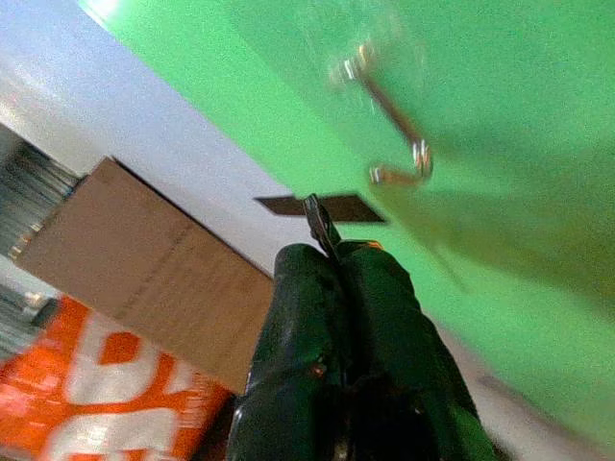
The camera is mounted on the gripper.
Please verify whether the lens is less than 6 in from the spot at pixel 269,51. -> Yes
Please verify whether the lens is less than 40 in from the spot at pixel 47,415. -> Yes
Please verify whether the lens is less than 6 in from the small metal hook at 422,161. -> Yes
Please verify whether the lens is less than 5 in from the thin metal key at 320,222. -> Yes
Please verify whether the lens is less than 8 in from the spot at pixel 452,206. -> Yes
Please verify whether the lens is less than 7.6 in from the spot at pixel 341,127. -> Yes
